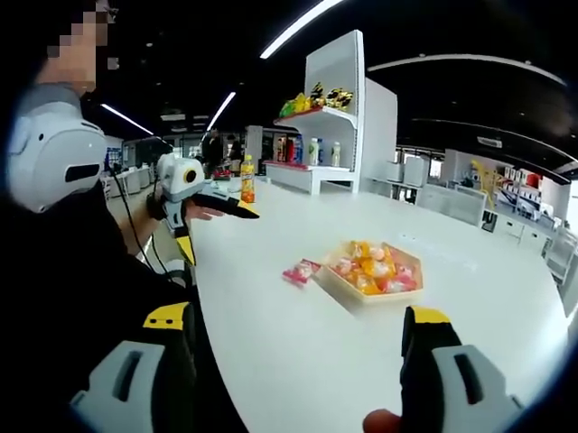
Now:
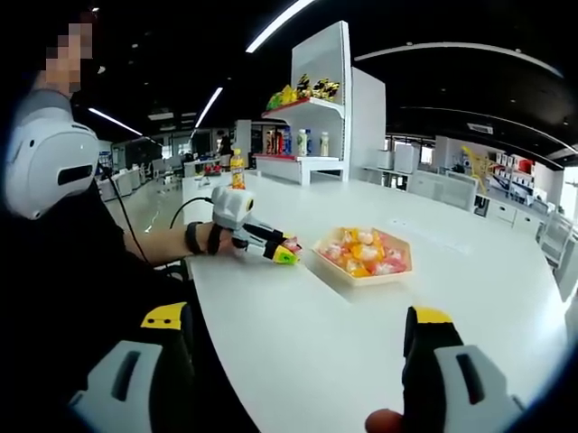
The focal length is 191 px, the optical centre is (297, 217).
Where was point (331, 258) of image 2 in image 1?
[342, 273]
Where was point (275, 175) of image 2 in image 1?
[285, 183]
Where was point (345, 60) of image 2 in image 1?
[359, 70]
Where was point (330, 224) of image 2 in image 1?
[340, 237]
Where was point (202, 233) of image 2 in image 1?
moved
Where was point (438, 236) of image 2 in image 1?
[447, 253]
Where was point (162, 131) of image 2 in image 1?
[173, 132]
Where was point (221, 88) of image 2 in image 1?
[234, 93]
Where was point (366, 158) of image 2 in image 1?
[376, 169]
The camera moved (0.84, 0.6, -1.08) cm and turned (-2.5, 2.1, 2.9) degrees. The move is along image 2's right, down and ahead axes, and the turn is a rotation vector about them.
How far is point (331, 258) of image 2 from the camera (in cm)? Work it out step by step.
In image 1: (342, 273)
Lens distortion: small
With the camera's turn undone = (342, 273) rotated by (2.5, -2.1, -2.9) degrees = (337, 262)
Shift in x = 337 − 331 = 6 px, too small to triangulate
Estimated depth ≈ 34.6 cm
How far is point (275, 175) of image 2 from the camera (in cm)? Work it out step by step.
In image 1: (285, 183)
Lens distortion: small
With the camera's turn undone = (285, 183) rotated by (2.5, -2.1, -2.9) degrees = (276, 175)
Shift in x = 276 − 275 = 1 px, too small to triangulate
Estimated depth ≈ 135.7 cm
